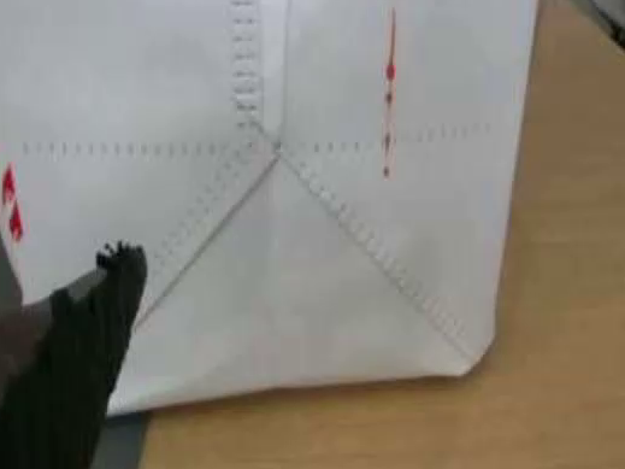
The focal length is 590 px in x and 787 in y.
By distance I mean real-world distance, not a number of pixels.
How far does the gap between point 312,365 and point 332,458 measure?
3.1 centimetres

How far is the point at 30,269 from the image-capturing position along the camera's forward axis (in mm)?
235

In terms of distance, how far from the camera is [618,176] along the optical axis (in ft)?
1.33

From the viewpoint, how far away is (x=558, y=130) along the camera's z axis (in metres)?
0.46

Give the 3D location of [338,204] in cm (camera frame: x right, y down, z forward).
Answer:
(1.1, -0.9, 23.1)

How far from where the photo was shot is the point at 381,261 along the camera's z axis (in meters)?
0.24

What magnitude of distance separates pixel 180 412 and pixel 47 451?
0.609 ft

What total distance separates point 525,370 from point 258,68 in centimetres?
17.2

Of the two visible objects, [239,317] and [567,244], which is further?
[567,244]

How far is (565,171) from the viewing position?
1.363ft

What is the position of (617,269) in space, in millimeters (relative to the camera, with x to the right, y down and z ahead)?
(179, 15, 335)

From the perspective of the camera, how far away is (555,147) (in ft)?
1.45

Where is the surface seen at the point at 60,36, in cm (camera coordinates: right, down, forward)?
(-8.5, -5.0, 20.4)

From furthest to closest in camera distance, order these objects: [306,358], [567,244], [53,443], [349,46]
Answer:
[567,244]
[306,358]
[349,46]
[53,443]

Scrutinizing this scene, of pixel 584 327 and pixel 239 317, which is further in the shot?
pixel 584 327

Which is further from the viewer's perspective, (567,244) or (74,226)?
(567,244)

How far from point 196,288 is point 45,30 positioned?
3.46 inches

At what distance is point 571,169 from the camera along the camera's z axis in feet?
1.37

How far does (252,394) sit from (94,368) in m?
0.18

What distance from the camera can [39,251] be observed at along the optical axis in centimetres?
23.1

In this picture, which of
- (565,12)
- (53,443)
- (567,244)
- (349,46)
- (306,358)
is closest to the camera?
(53,443)

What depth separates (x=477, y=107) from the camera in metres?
0.23

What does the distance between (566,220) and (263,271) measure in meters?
0.23
